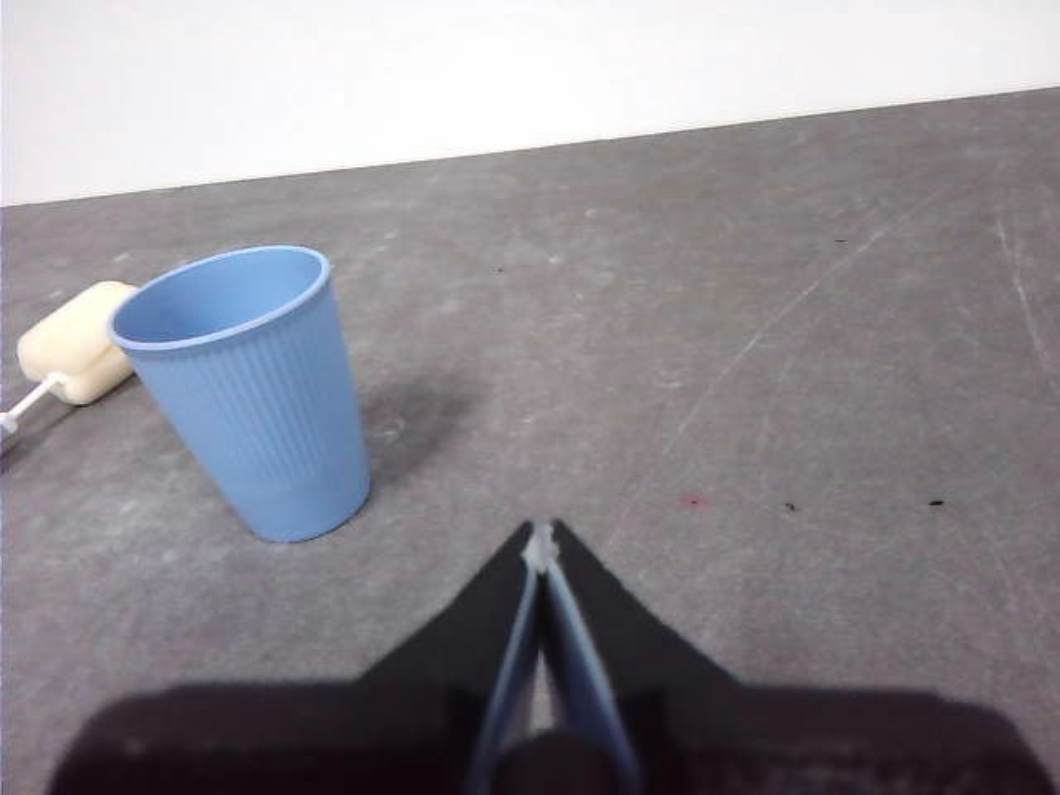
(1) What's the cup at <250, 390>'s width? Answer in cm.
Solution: 7.4 centimetres
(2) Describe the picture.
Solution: A gripper points at a scuffed grey surface with a blue cup on the left, a cream-coloured object with a thin white stem partly behind it, and a white wall at the back.
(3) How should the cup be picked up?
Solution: Grip it gently around its sides and keep it upright.
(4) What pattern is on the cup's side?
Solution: Ridges
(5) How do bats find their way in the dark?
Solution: Many bats use echolocation, making calls and listening for the echoes.
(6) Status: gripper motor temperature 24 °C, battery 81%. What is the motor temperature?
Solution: 24 °C
